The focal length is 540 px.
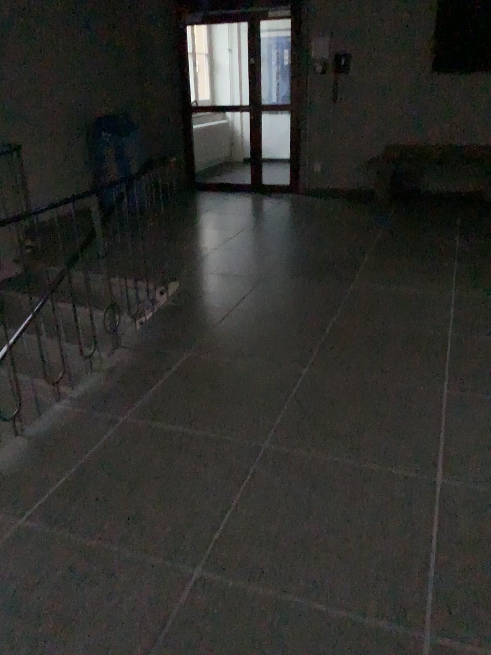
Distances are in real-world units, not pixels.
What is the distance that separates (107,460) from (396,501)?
114cm

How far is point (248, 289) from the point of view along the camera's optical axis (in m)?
3.98

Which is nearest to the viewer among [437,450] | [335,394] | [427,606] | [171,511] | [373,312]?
[427,606]

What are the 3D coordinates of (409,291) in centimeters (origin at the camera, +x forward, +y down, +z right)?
(384, -20, 116)

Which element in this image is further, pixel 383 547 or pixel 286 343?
pixel 286 343

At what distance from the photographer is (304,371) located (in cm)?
285

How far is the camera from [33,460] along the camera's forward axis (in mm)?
2250

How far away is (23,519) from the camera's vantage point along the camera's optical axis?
1936mm

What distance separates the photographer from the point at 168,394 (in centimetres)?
268

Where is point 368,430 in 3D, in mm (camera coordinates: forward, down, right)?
(2357, 474, 536)

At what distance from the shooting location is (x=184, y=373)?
2.86 m

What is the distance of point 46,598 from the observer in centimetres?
163

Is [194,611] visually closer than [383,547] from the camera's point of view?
Yes

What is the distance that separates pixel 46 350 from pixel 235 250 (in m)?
1.90

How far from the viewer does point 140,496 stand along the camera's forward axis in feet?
6.64

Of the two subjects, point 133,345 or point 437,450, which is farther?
point 133,345

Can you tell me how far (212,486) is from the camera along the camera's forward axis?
2059mm

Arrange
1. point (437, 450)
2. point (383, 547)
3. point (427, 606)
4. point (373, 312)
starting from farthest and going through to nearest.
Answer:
point (373, 312) → point (437, 450) → point (383, 547) → point (427, 606)

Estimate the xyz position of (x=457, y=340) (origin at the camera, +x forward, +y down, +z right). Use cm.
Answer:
(313, 11, 123)

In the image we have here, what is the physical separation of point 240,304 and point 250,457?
64.9 inches

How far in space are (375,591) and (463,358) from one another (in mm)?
1656

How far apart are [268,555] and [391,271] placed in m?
2.94

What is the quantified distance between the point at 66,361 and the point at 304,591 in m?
2.49
